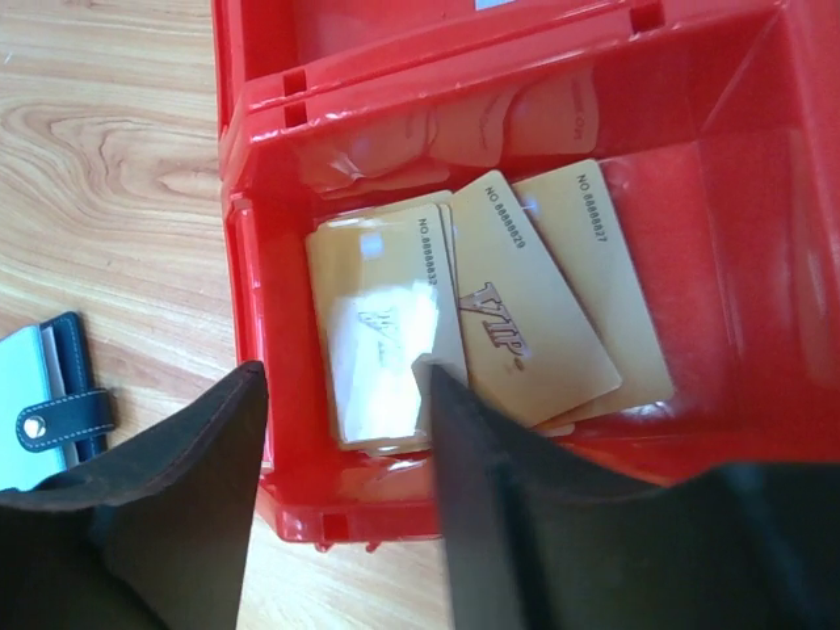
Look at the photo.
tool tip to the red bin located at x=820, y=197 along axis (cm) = 1.0
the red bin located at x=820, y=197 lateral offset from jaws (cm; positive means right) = 10.3
